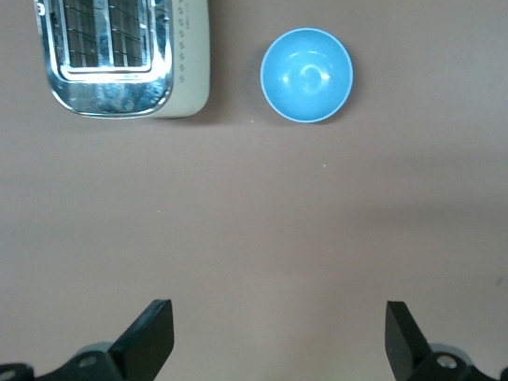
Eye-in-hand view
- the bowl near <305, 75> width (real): 13.7 cm.
